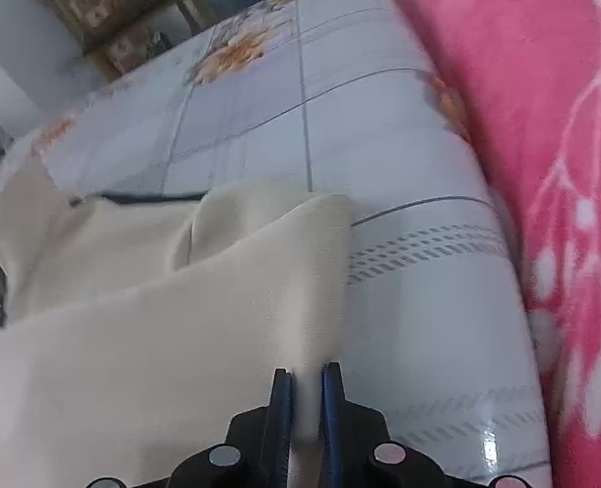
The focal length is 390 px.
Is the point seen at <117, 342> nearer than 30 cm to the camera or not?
yes
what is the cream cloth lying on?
The cream cloth is on a white sheet with a line grid and orange flowers.
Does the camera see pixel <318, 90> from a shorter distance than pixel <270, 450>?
no
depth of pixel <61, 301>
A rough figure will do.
~20 cm
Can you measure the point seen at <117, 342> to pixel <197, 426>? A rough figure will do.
~5 cm
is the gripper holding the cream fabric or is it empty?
holding the fabric
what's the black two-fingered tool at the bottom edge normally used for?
gripping and picking things up
